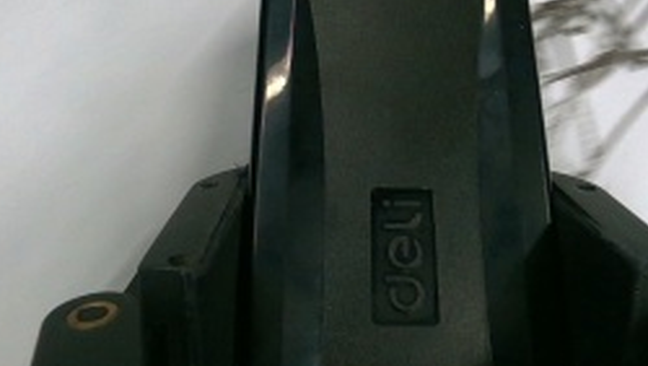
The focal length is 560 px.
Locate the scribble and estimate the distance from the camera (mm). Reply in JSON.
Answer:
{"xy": [610, 32], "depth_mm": 131}

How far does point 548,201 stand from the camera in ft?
0.26

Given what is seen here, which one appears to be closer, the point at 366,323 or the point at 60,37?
the point at 366,323

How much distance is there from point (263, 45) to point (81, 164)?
0.06 meters

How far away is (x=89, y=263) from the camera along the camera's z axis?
122 mm

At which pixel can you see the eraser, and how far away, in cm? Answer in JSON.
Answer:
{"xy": [397, 125], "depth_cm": 8.3}

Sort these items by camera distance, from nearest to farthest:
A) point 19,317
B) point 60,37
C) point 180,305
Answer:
point 180,305 < point 19,317 < point 60,37

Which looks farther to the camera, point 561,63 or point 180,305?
point 561,63

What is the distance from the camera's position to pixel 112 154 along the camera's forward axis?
13.0 centimetres

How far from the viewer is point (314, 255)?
0.255ft

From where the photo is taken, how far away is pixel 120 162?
0.423 feet

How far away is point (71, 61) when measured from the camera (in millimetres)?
138

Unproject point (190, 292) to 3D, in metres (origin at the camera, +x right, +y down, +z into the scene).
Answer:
(-0.015, 0.012, 0.065)

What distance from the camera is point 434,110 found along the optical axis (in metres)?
0.08

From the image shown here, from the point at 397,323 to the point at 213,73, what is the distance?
0.274 feet

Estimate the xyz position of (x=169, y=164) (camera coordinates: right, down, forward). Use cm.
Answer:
(-3.5, -0.4, 12.8)

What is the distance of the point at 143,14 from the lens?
141 mm

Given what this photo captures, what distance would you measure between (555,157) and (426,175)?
5.5cm

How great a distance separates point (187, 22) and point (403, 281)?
9.4 centimetres
